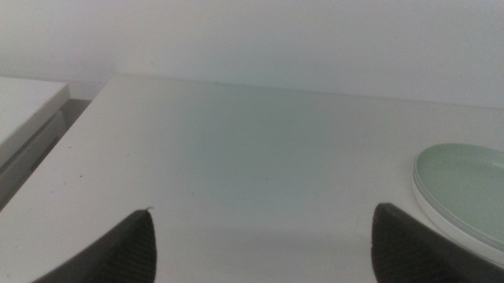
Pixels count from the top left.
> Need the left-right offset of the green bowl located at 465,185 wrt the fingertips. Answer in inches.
right 10.1 inches
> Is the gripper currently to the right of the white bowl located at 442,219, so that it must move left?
nope
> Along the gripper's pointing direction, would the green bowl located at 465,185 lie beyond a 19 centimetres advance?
yep
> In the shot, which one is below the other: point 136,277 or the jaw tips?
point 136,277
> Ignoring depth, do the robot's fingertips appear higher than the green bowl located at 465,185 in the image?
nope
